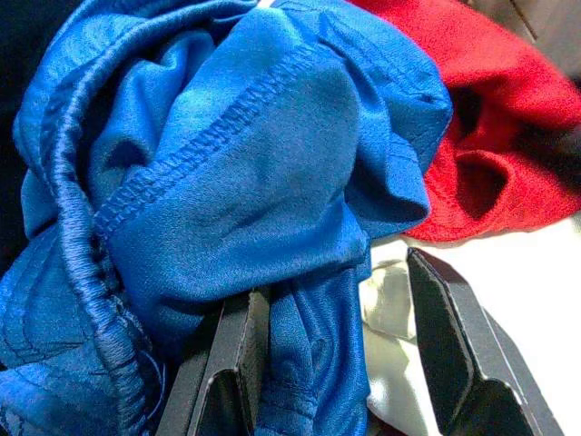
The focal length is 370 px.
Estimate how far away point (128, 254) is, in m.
0.071
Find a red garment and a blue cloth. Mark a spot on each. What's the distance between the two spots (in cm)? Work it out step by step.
Red garment: at (525, 190), depth ≈ 12.4 cm
Blue cloth: at (209, 167), depth ≈ 7.1 cm
Offset across the image ≈ 9.4 cm
Depth offset = 12.4 - 7.1 = 5.3 cm
Distance = sqrt(offset across the image^2 + depth offset^2) = sqrt(9.4^2 + 5.3^2) = 10.8 cm
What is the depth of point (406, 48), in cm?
11.1
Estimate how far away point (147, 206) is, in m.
0.069
